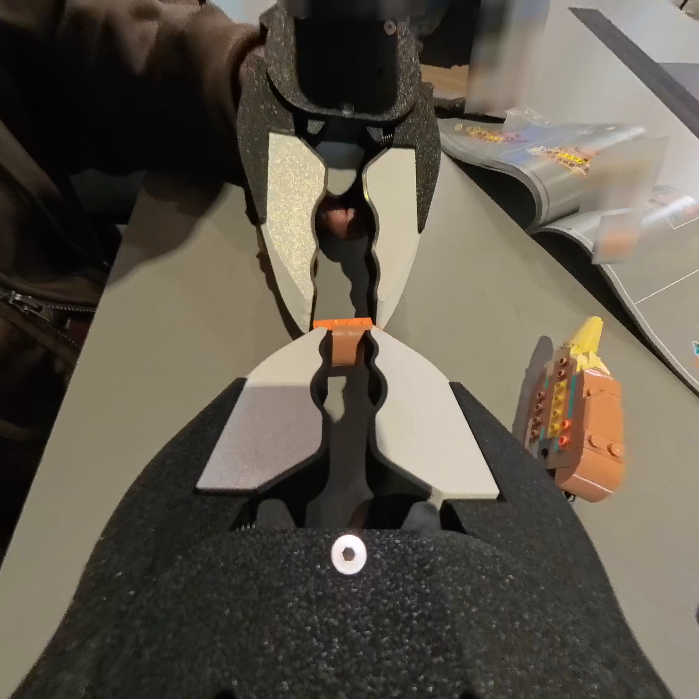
### Give the depth of the brown slope at pixel (345, 350) relative to the camera. Reply in plain English.
Looking through the camera, the brown slope at pixel (345, 350) is about 5.8 inches away.

### Pixel (400, 521) from the brown slope at pixel (345, 350), distance? Reply in plain English.
A straight line from pixel (400, 521) to the brown slope at pixel (345, 350) would be 3.6 inches long.

### Determine whether pixel (400, 521) or pixel (478, 479) is closer to the camera. Reply in plain English.
In the depth comparison of pixel (400, 521) and pixel (478, 479), the closer one is pixel (478, 479).

### What distance separates pixel (501, 465) from pixel (201, 204)? Reply in plain English.
The actual distance between pixel (501, 465) and pixel (201, 204) is close to 11.1 inches.

### Ranking pixel (363, 403) and pixel (202, 0) by distance from the camera, which comes out farther? Reply in plain English.
Checking pixel (363, 403) against pixel (202, 0), the farther from the camera turns out to be pixel (202, 0).

### camera to pixel (166, 169) distance pls
Reply in plain English.
Pixel (166, 169) sits 10.1 inches from the camera.

### If you stretched a string from pixel (363, 403) straight to pixel (478, 479), how long would it be? Reply in plain English.
Taking depth into account, pixel (363, 403) and pixel (478, 479) are 4.4 inches apart.

